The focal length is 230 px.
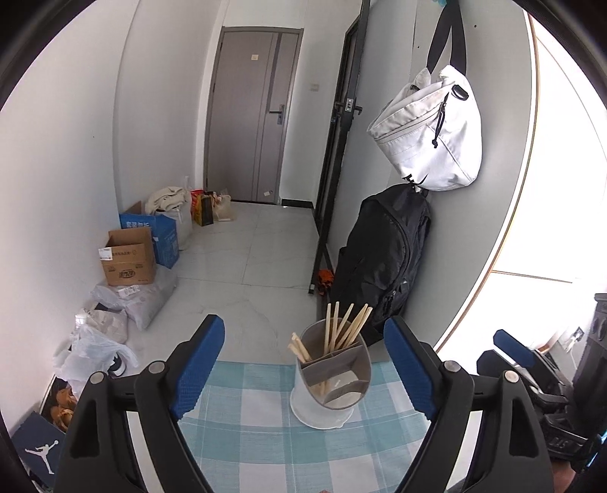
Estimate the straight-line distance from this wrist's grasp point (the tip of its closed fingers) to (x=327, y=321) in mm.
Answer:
203

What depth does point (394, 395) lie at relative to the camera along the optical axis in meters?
0.391

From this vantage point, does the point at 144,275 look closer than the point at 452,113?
No

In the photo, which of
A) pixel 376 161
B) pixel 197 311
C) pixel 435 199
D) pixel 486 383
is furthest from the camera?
pixel 197 311

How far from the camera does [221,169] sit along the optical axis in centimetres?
230.2

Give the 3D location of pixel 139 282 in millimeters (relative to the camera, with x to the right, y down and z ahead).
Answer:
(-791, 115, 930)

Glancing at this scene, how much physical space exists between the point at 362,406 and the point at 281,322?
29.83 inches

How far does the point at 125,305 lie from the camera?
2.713ft

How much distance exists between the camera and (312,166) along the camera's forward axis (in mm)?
2340

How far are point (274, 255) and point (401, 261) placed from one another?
1206mm

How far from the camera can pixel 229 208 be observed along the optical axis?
1995 mm

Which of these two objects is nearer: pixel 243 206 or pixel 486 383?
pixel 486 383

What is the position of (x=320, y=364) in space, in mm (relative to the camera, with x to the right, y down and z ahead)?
(24, 147, 301)

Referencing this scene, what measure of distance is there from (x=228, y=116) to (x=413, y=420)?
8.606 feet

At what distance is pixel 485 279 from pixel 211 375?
0.565m

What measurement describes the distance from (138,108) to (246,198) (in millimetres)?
1652

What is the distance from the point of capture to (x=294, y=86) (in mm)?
1875

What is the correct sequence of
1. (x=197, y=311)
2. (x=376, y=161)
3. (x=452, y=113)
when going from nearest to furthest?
(x=452, y=113)
(x=376, y=161)
(x=197, y=311)

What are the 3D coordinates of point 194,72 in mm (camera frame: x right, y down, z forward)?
(-983, -1695, 1443)

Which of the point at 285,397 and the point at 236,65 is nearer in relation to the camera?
the point at 285,397

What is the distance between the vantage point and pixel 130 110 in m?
0.845

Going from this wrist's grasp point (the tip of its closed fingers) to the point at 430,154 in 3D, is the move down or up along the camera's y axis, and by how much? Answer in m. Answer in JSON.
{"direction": "up", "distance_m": 0.232}

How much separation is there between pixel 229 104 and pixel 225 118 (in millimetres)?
163

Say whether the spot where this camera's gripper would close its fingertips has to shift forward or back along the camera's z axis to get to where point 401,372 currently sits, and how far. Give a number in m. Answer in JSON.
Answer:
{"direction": "back", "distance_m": 0.041}

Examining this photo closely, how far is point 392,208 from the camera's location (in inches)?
20.20

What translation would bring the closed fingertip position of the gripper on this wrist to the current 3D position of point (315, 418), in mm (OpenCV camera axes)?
(20, 214, 173)

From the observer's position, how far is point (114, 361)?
1.999 feet
